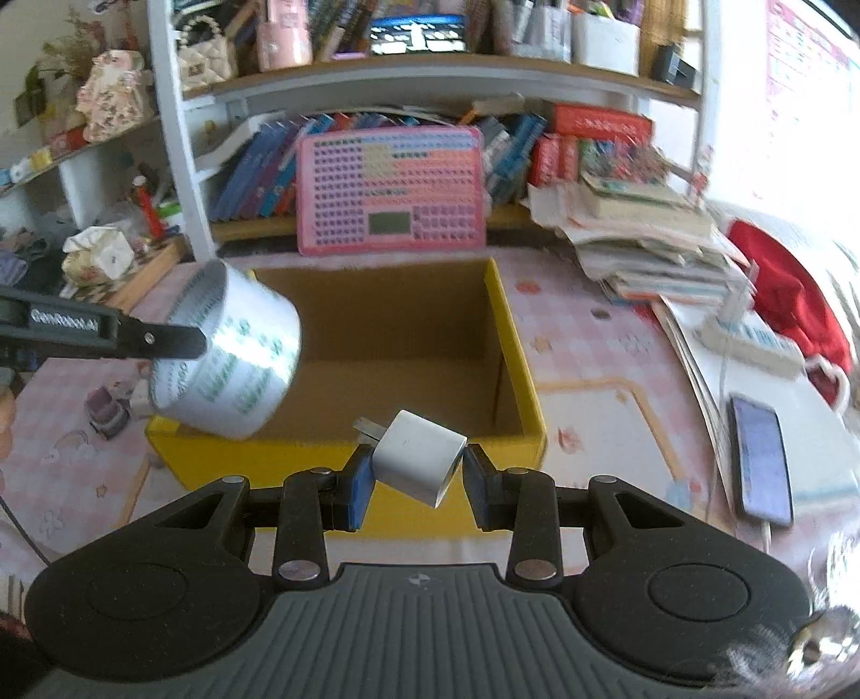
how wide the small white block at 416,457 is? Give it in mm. 26 millimeters
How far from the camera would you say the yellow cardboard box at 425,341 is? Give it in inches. 16.4 inches
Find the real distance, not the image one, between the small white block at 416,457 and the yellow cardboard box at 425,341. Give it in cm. 29.5 centimeters
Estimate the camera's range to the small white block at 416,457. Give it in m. 0.126 meters
